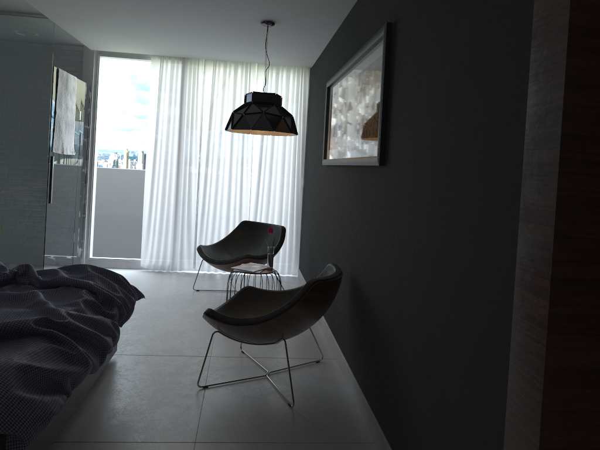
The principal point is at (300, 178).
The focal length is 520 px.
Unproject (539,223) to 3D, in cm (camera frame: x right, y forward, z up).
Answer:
(40, 86, -7)

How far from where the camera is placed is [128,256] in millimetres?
6109

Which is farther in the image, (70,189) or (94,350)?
(70,189)

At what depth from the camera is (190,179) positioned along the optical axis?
6015mm

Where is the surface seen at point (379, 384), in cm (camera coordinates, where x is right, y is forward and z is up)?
(38, 250, -99)

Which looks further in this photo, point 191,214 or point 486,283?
point 191,214

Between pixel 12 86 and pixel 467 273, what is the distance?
4.58 m

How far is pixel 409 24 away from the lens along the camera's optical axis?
236cm

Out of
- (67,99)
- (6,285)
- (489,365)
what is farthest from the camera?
(67,99)

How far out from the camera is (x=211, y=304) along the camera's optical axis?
475 centimetres

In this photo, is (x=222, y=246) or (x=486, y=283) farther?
(x=222, y=246)

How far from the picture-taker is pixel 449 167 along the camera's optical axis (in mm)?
1794

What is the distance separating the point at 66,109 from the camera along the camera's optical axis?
514 cm

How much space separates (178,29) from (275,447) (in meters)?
3.59

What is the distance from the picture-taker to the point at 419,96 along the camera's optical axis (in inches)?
85.0

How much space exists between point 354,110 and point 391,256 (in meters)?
1.30

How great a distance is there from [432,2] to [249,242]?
12.8 feet

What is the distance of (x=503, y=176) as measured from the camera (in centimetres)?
142

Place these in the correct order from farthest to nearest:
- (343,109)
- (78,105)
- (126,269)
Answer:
(126,269) > (78,105) > (343,109)

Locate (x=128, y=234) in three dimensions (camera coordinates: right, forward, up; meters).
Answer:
(-2.02, 6.10, -0.66)

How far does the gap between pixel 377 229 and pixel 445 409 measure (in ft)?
3.64

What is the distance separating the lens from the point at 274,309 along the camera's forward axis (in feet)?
11.3

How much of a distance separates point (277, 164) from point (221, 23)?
6.98 feet
